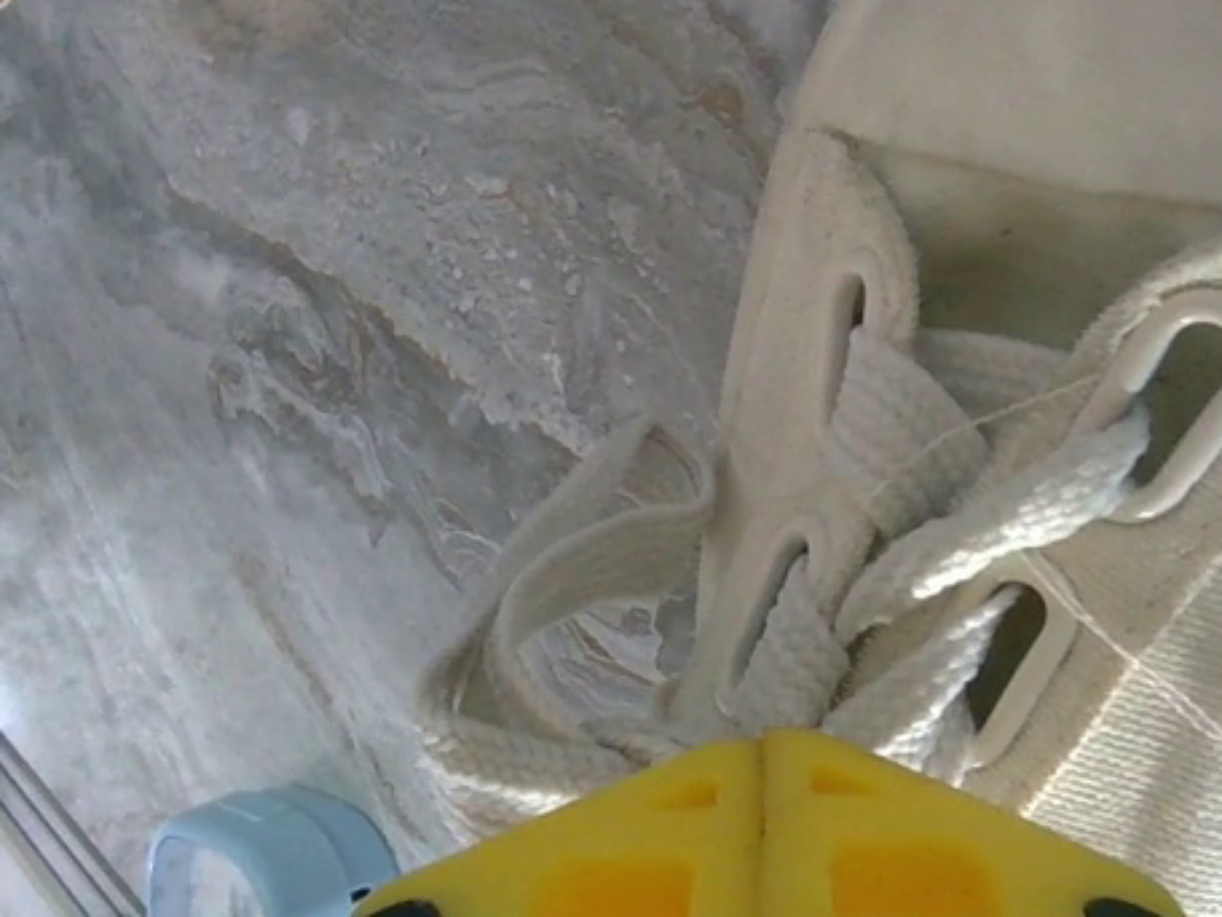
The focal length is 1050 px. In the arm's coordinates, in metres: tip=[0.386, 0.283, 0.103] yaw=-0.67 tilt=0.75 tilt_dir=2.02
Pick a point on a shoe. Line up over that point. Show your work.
Shoe: at (1167, 339)
Going straight down, the gripper lands at: (858, 728)
Offset right in the picture ~ 0.024 m
Offset up in the picture ~ 0.039 m
Picture right, in the arm's axes = (cos(yaw), sin(yaw)) = (cos(-0.67), sin(-0.67)) = (0.784, -0.621)
Picture up, in the arm's axes = (-sin(yaw), cos(yaw)) = (0.621, 0.784)
Move = offset right * picture right + offset up * picture up = 0.024 * (0.784, -0.621) + 0.039 * (0.621, 0.784) = (0.043, 0.016) m
Goal = tip + move = (0.386, 0.283) + (0.043, 0.016) = (0.429, 0.299) m
Distance to move = sqrt(0.043**2 + 0.016**2) = 0.046 m
Lined up before the move (within 0.02 m)? 0.046 >= 0.02, so no
